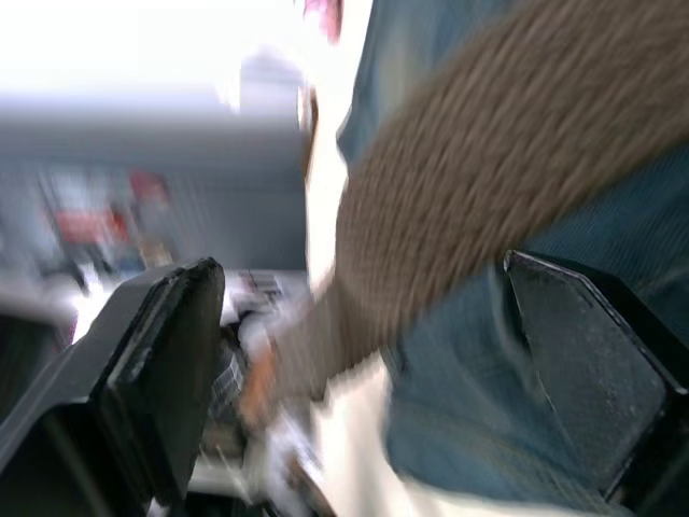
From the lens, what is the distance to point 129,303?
6.9 centimetres

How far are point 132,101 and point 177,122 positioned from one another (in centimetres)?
9.3

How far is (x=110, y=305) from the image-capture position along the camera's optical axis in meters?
0.07

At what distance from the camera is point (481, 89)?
0.268ft

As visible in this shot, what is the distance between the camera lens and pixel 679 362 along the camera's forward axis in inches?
2.24

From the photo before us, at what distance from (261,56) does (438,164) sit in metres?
0.80

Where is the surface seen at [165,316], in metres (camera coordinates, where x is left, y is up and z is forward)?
(0.028, -0.010, 0.067)

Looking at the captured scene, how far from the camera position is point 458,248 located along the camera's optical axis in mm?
89

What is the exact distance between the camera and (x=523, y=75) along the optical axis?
0.08 metres

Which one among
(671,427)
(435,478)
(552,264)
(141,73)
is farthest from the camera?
(141,73)

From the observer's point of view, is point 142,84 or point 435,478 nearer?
point 435,478

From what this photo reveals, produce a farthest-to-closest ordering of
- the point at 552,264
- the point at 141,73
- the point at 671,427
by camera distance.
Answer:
the point at 141,73 > the point at 552,264 > the point at 671,427

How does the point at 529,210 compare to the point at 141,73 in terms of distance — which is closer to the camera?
the point at 529,210

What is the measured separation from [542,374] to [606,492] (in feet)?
0.08

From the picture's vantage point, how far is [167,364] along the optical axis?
6.4 cm

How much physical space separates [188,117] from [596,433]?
95.3cm

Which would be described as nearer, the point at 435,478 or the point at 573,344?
the point at 573,344

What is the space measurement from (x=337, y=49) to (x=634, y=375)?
0.57 meters

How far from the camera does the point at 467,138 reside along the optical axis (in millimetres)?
85

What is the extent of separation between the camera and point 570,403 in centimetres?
7.7

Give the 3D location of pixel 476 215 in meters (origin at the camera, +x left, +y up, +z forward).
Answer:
(-0.028, 0.008, 0.087)

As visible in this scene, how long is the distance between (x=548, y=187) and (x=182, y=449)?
0.08 m

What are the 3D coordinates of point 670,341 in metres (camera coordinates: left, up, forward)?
(-0.048, -0.013, 0.061)
